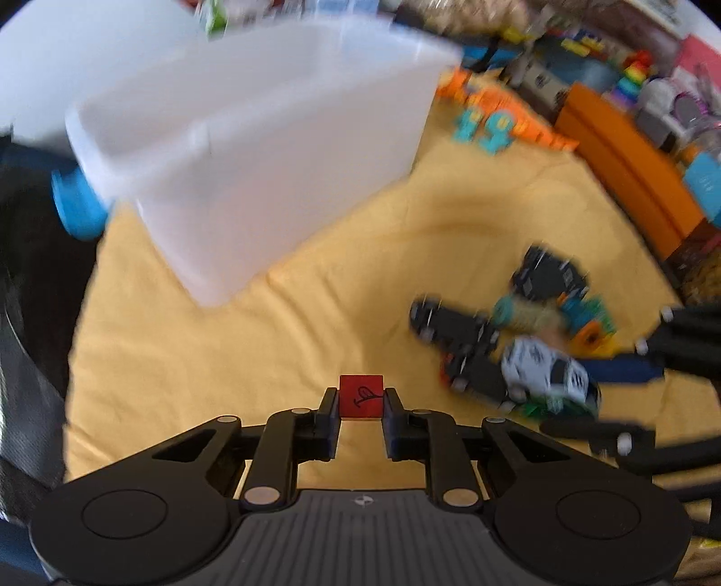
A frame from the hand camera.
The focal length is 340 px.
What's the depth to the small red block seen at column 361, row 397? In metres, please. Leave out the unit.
0.147
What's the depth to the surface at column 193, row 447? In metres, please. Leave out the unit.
0.079
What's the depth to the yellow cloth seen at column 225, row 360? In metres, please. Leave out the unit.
0.204
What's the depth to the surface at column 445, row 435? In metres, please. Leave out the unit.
0.089
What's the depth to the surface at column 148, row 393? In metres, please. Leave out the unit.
0.186
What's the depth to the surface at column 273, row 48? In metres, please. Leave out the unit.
0.234
